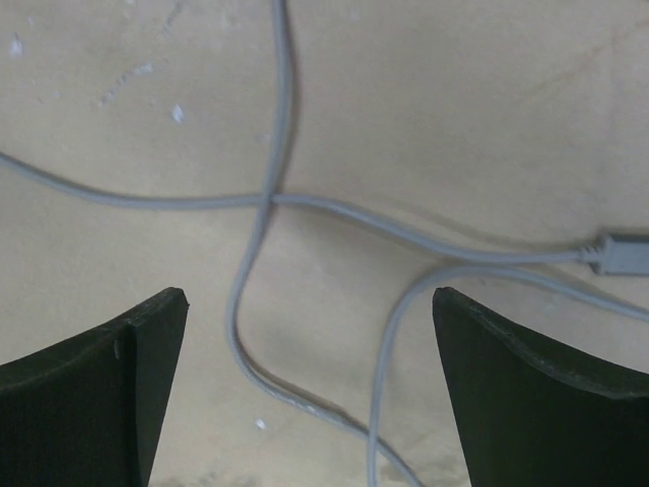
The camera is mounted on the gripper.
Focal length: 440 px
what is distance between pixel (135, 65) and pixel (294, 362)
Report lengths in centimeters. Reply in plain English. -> The segment joining pixel (135, 65) and pixel (294, 362) has a length of 15.4 centimeters.
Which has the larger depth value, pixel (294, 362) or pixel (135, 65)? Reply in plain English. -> Of the two, pixel (294, 362) and pixel (135, 65), the farther is pixel (294, 362).
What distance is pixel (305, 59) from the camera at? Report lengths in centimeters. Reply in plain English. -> The range from the camera to pixel (305, 59) is 17.6 centimeters.
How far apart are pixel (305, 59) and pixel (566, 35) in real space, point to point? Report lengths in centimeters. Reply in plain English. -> The actual distance between pixel (305, 59) and pixel (566, 35) is close to 9.9 centimeters.
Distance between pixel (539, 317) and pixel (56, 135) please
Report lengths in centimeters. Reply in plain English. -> The distance separating pixel (539, 317) and pixel (56, 135) is roughly 23.4 centimeters.
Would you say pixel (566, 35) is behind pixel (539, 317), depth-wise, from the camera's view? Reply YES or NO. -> NO
